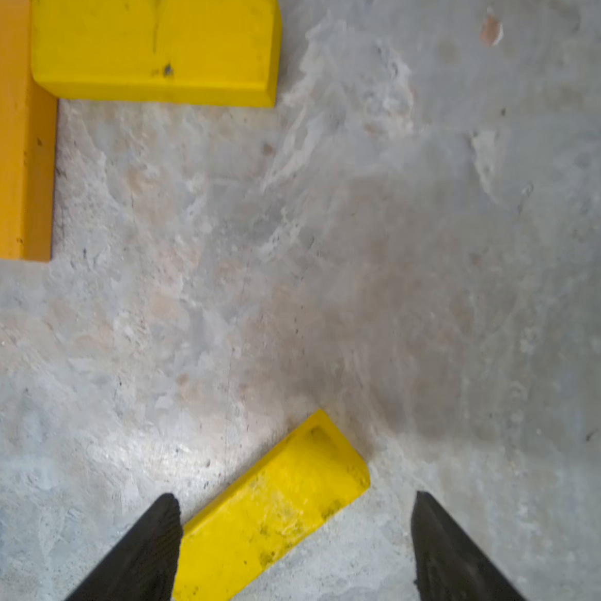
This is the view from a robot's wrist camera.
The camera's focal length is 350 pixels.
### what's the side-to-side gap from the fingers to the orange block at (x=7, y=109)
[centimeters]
Left by 11.1cm.

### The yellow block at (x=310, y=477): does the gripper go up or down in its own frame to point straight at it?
Down.

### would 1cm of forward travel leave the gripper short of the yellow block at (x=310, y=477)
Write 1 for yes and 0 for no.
1

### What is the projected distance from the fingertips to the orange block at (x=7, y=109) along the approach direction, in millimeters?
89mm.

